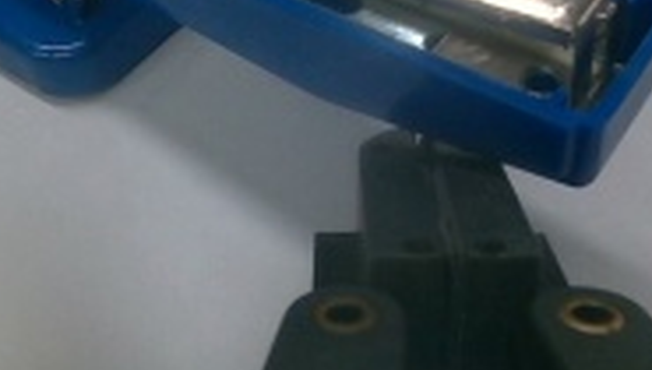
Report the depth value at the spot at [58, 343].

Around 11.5 centimetres.

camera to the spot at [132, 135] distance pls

Around 13.4 centimetres.

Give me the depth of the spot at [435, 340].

Around 7.7 centimetres.

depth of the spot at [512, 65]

Around 7.5 centimetres.

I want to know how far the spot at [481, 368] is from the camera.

Around 7.7 centimetres.

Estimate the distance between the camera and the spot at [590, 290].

Around 7.3 centimetres.

